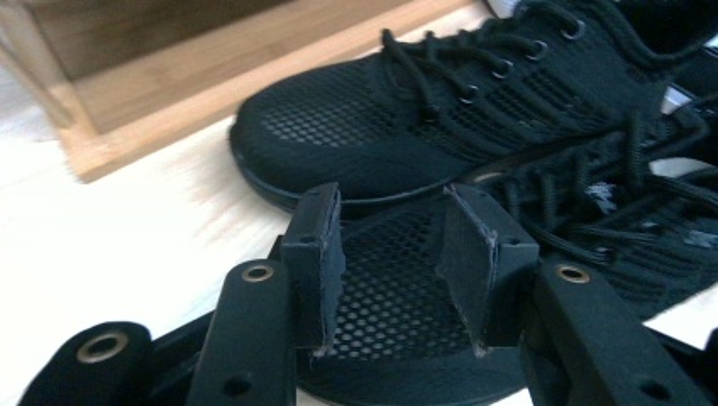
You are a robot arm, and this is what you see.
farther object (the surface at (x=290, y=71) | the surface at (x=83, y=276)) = The surface at (x=290, y=71)
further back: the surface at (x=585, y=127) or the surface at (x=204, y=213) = The surface at (x=204, y=213)
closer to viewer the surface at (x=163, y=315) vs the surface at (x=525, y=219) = The surface at (x=525, y=219)
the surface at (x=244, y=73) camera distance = 263 mm
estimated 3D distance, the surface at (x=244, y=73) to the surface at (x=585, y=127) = 219 mm
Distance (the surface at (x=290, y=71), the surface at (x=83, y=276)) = 180 mm
